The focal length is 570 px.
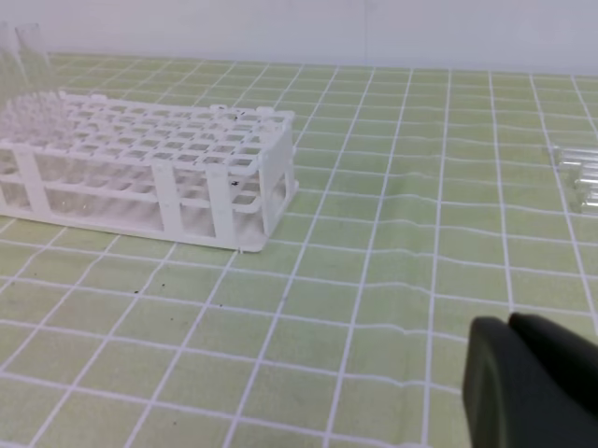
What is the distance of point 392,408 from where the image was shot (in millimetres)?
296

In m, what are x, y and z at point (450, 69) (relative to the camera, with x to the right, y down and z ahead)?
(0.207, -0.218, 0.734)

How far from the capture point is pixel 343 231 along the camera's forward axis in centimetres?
43.2

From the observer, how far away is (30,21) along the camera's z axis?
0.840 m

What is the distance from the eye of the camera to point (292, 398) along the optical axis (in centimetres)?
30.3

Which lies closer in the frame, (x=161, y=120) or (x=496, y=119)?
(x=161, y=120)

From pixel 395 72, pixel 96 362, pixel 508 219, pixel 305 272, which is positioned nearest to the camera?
pixel 96 362

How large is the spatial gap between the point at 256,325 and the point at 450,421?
0.411 feet

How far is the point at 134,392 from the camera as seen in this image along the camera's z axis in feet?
1.018

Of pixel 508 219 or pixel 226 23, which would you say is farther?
pixel 226 23

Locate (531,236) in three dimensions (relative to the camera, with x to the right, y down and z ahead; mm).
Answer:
(177, -2, 419)

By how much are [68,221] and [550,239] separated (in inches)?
14.34

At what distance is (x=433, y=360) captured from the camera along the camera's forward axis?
32.2 centimetres

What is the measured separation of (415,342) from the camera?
1.096 ft

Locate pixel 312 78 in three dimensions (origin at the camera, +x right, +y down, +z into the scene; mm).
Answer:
(29, -203, 720)

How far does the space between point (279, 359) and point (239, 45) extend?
58.3cm

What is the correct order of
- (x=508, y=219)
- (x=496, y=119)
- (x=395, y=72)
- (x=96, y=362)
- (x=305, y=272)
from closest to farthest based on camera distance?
(x=96, y=362)
(x=305, y=272)
(x=508, y=219)
(x=496, y=119)
(x=395, y=72)

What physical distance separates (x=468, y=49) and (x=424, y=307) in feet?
1.625

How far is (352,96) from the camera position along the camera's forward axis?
0.665 metres

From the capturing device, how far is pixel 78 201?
44.0cm

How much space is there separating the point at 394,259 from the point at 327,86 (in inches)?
14.17

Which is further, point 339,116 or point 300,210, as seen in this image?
point 339,116

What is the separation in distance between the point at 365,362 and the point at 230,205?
15.5 cm
